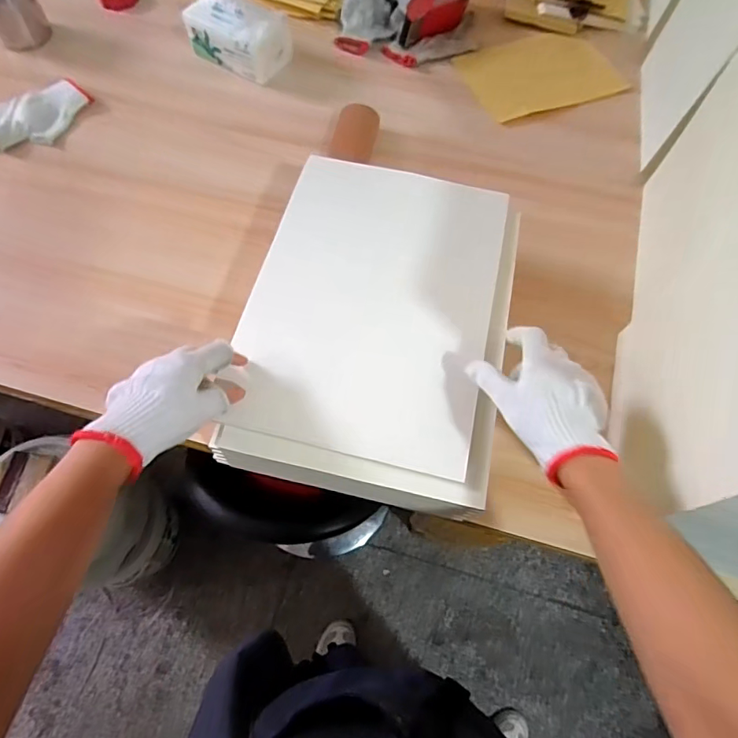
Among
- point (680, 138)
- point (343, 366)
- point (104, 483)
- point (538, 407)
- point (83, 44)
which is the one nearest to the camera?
point (104, 483)

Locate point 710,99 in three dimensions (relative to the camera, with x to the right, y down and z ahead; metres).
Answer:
(0.429, -0.339, 0.618)

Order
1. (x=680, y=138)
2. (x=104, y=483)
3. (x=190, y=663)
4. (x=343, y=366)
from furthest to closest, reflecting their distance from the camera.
(x=190, y=663), (x=680, y=138), (x=343, y=366), (x=104, y=483)

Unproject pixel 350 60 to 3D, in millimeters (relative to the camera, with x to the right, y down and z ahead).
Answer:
(-31, -524, 836)

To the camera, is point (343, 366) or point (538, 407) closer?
point (538, 407)

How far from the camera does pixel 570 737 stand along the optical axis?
114.7cm

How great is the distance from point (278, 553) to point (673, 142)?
119.3 centimetres

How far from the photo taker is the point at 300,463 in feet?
1.665

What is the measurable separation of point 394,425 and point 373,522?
0.896m

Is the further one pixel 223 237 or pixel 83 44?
pixel 83 44

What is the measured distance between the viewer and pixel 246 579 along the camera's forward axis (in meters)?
1.252

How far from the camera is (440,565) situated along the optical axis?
1.275m

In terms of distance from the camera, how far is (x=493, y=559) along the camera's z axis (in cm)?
129.2

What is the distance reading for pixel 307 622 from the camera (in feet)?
3.988

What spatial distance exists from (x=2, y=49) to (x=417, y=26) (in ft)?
2.318

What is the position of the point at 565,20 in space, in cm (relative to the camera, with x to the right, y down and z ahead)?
(35.4, -63.0, 88.6)

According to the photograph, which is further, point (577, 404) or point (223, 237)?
point (223, 237)

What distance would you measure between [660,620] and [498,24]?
96.9 cm

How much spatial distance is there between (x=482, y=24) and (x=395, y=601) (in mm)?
1270

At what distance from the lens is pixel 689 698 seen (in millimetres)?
285

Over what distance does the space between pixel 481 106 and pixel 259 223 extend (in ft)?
1.375

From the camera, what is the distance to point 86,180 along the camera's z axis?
730 millimetres

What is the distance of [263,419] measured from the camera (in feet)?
1.648
